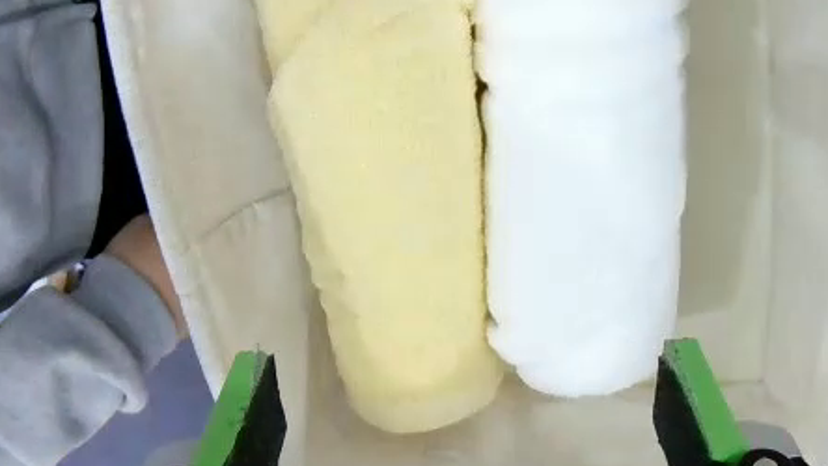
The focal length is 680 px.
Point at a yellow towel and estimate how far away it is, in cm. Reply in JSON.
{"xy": [366, 23], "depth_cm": 21.3}
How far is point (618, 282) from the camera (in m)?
0.24
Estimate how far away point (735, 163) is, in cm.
28.5
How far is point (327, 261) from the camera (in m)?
0.26
